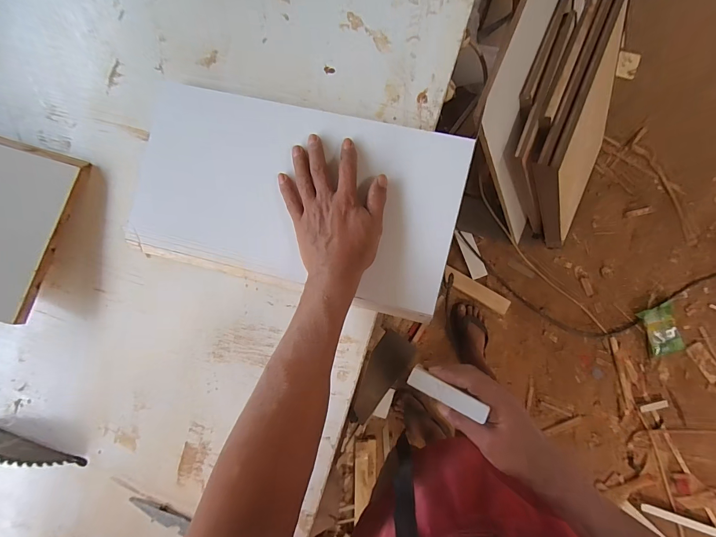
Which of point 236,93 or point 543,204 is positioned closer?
point 236,93

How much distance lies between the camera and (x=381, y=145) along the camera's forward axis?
1.230 ft

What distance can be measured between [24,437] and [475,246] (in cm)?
110.9

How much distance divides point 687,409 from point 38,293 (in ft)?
5.41

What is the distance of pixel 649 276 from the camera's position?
43.25 inches

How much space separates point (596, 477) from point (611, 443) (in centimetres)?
11.7

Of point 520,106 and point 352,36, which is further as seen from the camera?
point 520,106

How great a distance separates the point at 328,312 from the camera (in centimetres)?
30.4

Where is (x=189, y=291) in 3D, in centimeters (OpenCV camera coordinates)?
(-20.5, 2.8, 40.7)

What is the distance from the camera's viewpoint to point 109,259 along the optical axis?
1.374 ft

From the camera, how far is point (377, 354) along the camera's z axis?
1.14m

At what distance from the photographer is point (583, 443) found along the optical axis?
1089 mm

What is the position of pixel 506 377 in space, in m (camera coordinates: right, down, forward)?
(0.488, 0.359, 1.098)

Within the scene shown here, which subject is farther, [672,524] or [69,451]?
[672,524]

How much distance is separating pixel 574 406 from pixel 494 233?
618mm

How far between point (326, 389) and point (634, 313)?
3.977 ft

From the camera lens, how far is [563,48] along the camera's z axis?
0.61 m

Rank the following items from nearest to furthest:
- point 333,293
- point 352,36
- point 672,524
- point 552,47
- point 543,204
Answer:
point 333,293
point 352,36
point 552,47
point 543,204
point 672,524

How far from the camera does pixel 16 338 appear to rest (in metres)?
0.43

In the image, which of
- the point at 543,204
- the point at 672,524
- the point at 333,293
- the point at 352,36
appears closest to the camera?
the point at 333,293

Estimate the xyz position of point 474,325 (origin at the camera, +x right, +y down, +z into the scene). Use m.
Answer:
(0.378, 0.184, 1.089)

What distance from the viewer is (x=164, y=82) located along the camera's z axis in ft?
1.38

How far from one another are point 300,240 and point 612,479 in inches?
52.42
